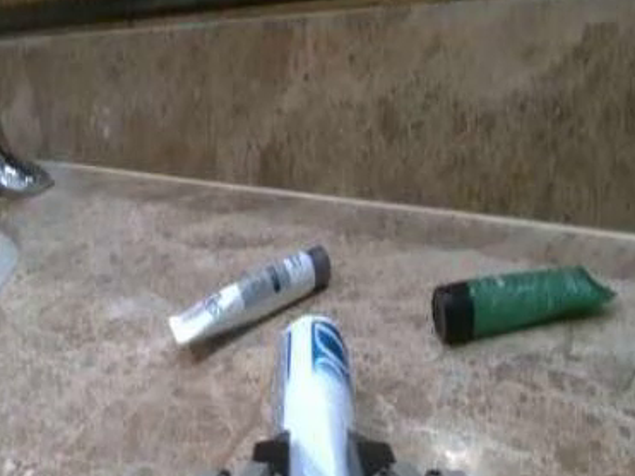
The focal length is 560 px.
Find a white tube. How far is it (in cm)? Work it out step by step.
Position in the image: (284, 281)
Edges: (173, 336), (329, 260)
Size in pixels = sqrt((329 - 173)^2 + (336 - 260)^2) = 174 px
True size: about 11.3 cm
Depth = focal length * true size / size in pixels = 560 * 11.3 / 174 = 36.4 cm
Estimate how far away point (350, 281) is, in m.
0.400
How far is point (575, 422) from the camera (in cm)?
26.5
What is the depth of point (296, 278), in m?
0.381
